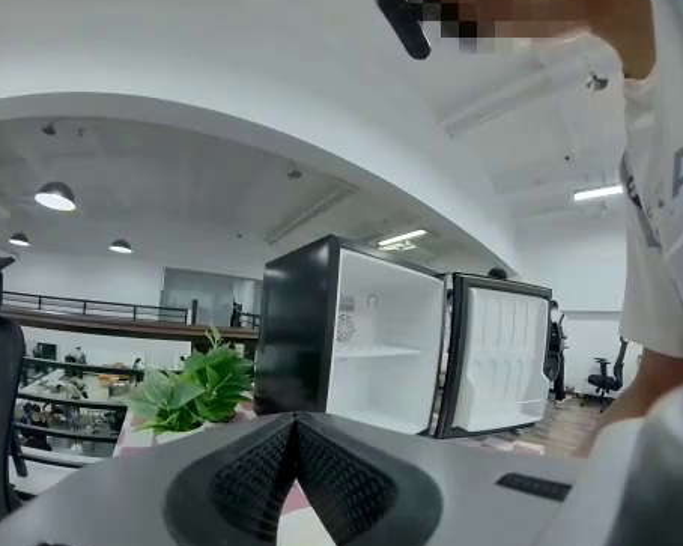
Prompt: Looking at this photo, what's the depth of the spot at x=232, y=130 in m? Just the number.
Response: 1.18

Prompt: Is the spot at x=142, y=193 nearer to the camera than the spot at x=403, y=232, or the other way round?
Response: spot at x=142, y=193

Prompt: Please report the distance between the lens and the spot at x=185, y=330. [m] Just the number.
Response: 0.85

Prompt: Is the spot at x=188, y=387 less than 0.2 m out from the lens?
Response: No

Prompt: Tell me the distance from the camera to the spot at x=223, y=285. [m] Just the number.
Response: 5.39

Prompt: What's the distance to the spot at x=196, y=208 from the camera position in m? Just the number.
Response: 3.58

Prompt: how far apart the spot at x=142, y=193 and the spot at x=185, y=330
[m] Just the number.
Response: 3.59

